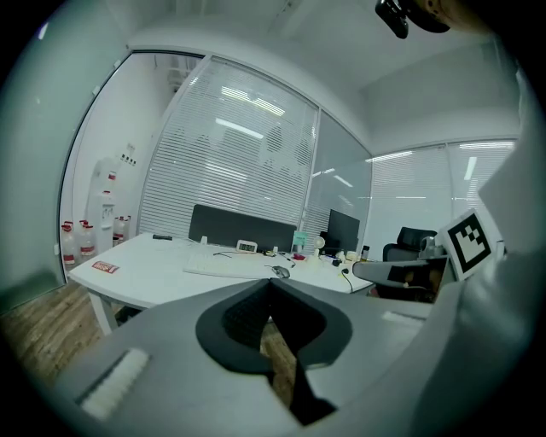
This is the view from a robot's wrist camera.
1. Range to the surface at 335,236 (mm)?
1144 mm
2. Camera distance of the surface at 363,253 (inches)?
44.7 in
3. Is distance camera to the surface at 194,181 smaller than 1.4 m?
yes
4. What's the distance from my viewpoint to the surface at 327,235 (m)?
1.078 m
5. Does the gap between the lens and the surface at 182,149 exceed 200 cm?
no
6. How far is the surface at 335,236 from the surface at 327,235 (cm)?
13.9 cm
